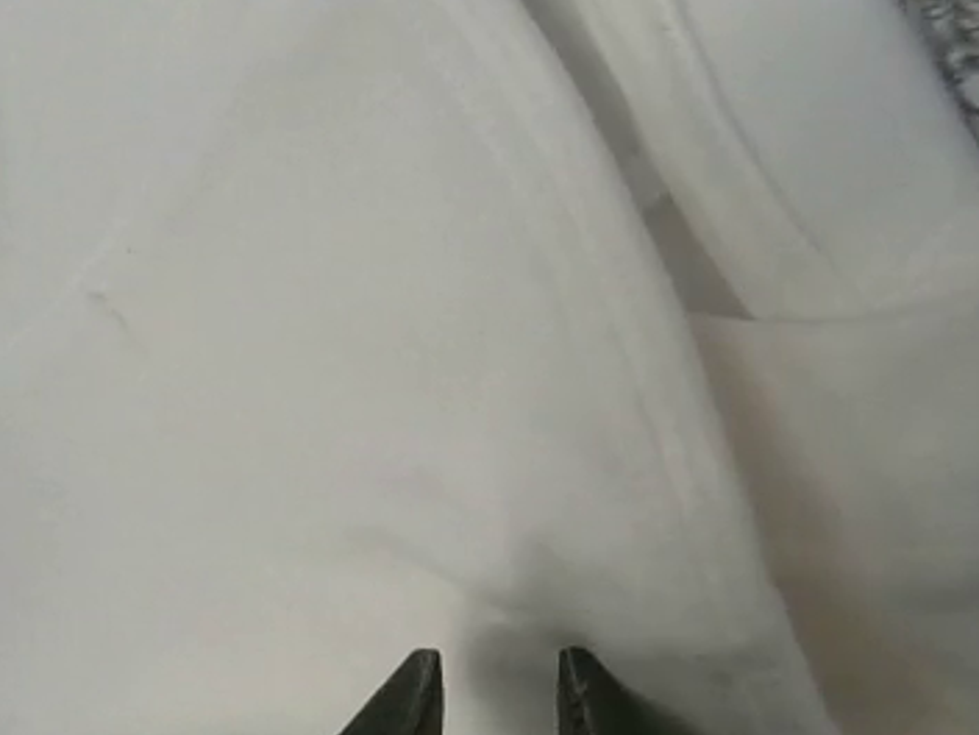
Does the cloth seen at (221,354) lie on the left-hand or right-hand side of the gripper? Left.
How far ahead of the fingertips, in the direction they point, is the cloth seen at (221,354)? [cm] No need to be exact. 6 cm.
